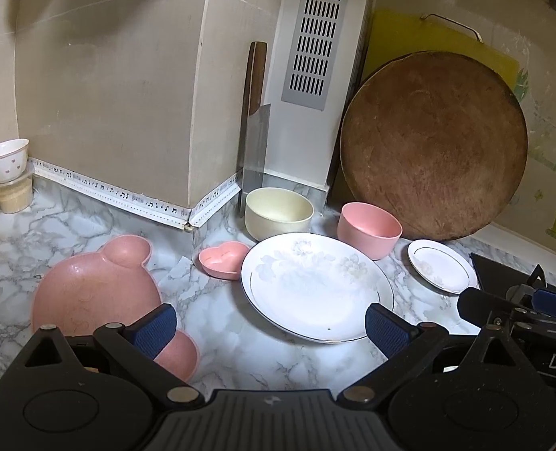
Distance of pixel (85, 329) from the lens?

roughly 10.8 in

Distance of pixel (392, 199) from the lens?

roughly 21.4 in

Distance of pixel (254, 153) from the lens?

roughly 20.2 in

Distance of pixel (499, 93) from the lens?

roughly 15.0 in

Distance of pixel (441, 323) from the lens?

roughly 15.4 in

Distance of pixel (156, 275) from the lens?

roughly 15.0 in

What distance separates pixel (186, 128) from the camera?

roughly 13.2 in

